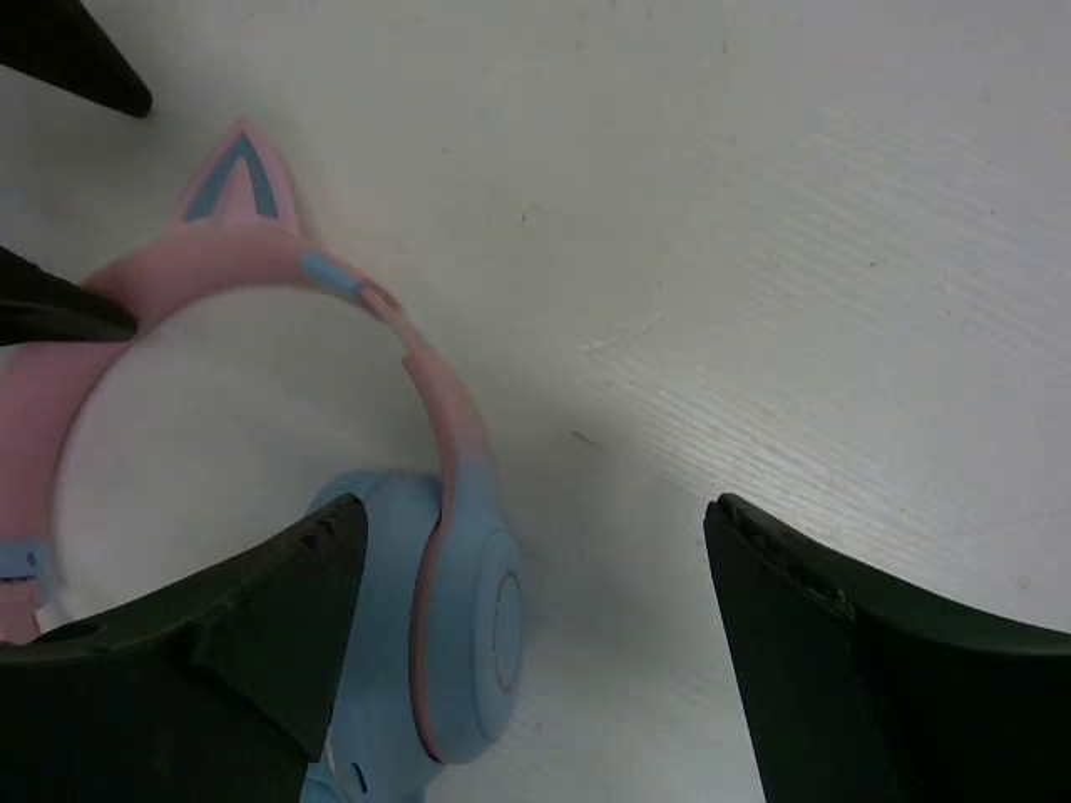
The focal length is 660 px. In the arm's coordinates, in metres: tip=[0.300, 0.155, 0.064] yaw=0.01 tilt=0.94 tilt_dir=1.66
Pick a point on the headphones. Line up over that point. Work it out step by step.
Headphones: pixel (425, 698)
Going straight down, the gripper lands at: (554, 499)
Error right in the picture ≈ -0.028 m
Error up in the picture ≈ -0.048 m
Picture right, in the arm's axes = (cos(yaw), sin(yaw)) = (cos(0.01), sin(0.01)) = (1.000, 0.010)
Picture up, in the arm's axes = (-sin(yaw), cos(yaw)) = (-0.010, 1.000)
Move = error right · picture right + error up · picture up = -0.028 · (1.000, 0.010) + (-0.048) · (-0.010, 1.000) = (-0.028, -0.048) m
Target = tip + move = (0.300, 0.155) + (-0.028, -0.048) = (0.272, 0.107) m
Distance to move = √((-0.028)² + (-0.048)²) = 0.056 m
Lined up already (within 0.02 m)? 0.056 ≥ 0.02, so no
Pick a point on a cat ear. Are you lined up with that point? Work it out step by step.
Cat ear: pixel (243, 188)
Going straight down, the gripper lands at: (554, 499)
Error right in the picture ≈ -0.111 m
Error up in the picture ≈ 0.114 m
Picture right, in the arm's axes = (cos(yaw), sin(yaw)) = (cos(0.01), sin(0.01)) = (1.000, 0.010)
Picture up, in the arm's axes = (-sin(yaw), cos(yaw)) = (-0.010, 1.000)
Move = error right · picture right + error up · picture up = -0.111 · (1.000, 0.010) + 0.114 · (-0.010, 1.000) = (-0.112, 0.113) m
Target = tip + move = (0.300, 0.155) + (-0.112, 0.113) = (0.188, 0.268) m
Distance to move = √((-0.112)² + 0.113²) = 0.159 m
Lined up (within 0.02 m)? 0.159 ≥ 0.02, so no
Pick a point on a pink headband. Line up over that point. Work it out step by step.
Pink headband: pixel (240, 238)
Going straight down, the gripper lands at: (554, 499)
Error right in the picture ≈ -0.112 m
Error up in the picture ≈ 0.096 m
Picture right, in the arm's axes = (cos(yaw), sin(yaw)) = (cos(0.01), sin(0.01)) = (1.000, 0.010)
Picture up, in the arm's axes = (-sin(yaw), cos(yaw)) = (-0.010, 1.000)
Move = error right · picture right + error up · picture up = -0.112 · (1.000, 0.010) + 0.096 · (-0.010, 1.000) = (-0.113, 0.095) m
Target = tip + move = (0.300, 0.155) + (-0.113, 0.095) = (0.187, 0.250) m
Distance to move = √((-0.113)² + 0.095²) = 0.148 m
Lined up already (within 0.02 m)? 0.148 ≥ 0.02, so no
